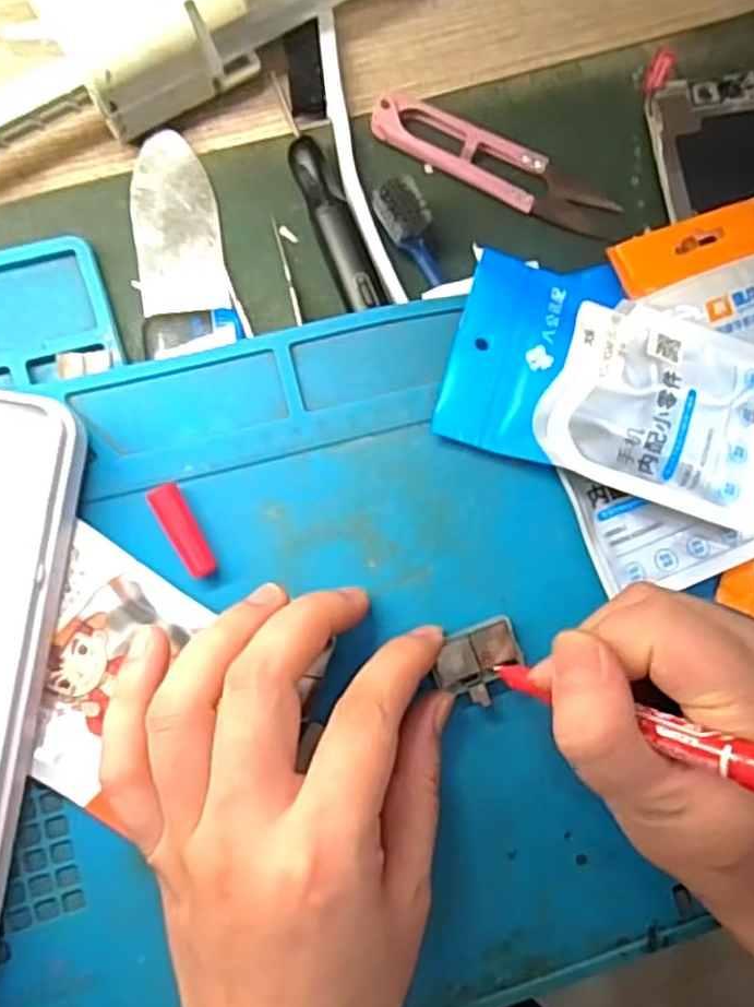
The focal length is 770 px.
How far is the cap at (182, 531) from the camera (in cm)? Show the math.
Edge pixels: (160, 485), (211, 579)
Physical size across the line of sight ≈ 3.6 cm
Size in the image = √((211 − 160)² + (579 − 485)²) = 107 px
Distance from the camera = focal length × physical size ÷ size in the image = 770 × 3.6 ÷ 107 = 25.9 cm
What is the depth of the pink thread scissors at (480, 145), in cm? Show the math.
Edge pixels: (379, 100), (617, 217)
Physical size across the line of sight ≈ 10.2 cm
Size in the image = √((617 − 379)² + (217 − 100)²) = 265 px
Distance from the camera = focal length × physical size ÷ size in the image = 770 × 10.2 ÷ 265 = 29.6 cm
